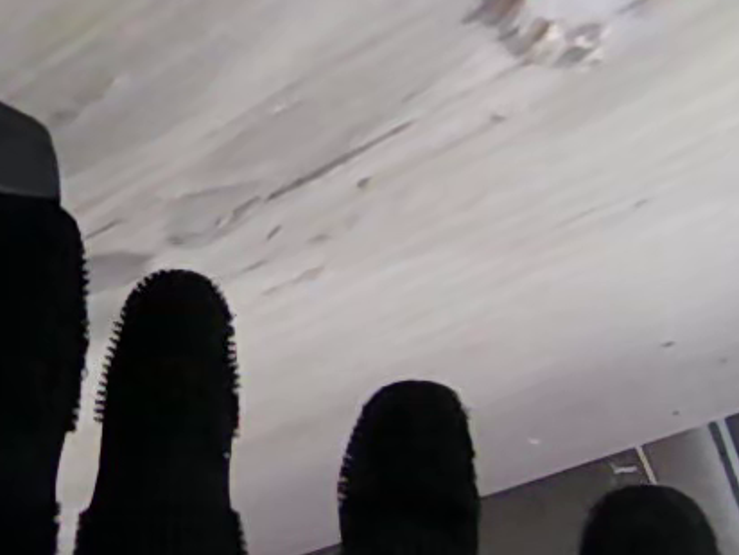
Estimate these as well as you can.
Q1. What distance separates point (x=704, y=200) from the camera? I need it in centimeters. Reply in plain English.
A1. About 21.3 centimeters.

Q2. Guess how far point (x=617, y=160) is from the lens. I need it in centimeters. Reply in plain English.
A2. The depth is 18.2 centimeters.

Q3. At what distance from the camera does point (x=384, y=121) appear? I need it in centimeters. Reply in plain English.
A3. 14.3 centimeters from the camera.

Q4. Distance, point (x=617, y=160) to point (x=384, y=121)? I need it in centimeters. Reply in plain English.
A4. About 5.5 centimeters, straight-line.

